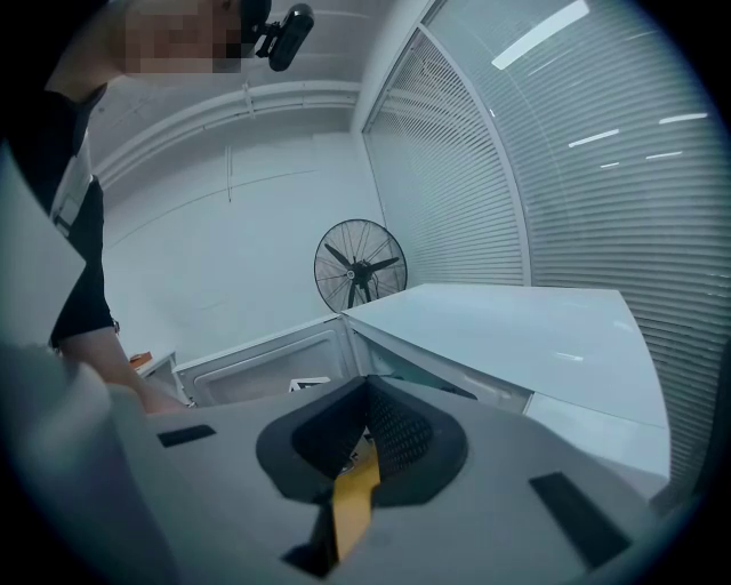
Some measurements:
Quick one: the spot at pixel (306, 339) nearer the lens than the spot at pixel (409, 133)?
Options: No | Yes
Answer: Yes
What distance is the spot at pixel (398, 266) from the camera at?
Options: 112.2 cm | 194.2 cm
Answer: 112.2 cm
which one is more distant the spot at pixel (451, 175) or the spot at pixel (442, 242)
Options: the spot at pixel (442, 242) | the spot at pixel (451, 175)
Answer: the spot at pixel (442, 242)
What depth does the camera see the spot at pixel (411, 166) at?
Options: 42.0 cm | 91.3 cm
Answer: 91.3 cm
Need depth of the spot at pixel (498, 240) from the camera.
Options: 27.2 cm | 58.3 cm | 125.3 cm
Answer: 58.3 cm
